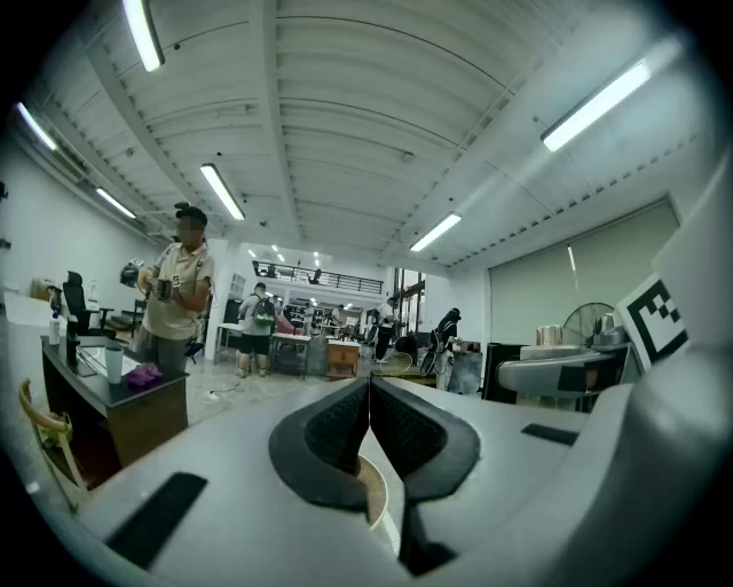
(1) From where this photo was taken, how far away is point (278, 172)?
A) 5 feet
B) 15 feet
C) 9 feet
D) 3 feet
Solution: A
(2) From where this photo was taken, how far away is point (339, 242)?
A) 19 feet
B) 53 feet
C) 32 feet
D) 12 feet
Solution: D
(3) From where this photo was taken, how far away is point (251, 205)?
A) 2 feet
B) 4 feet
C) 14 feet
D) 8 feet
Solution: D
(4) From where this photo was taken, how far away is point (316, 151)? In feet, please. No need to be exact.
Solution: 5 feet
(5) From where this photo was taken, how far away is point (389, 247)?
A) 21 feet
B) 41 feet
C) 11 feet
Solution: C
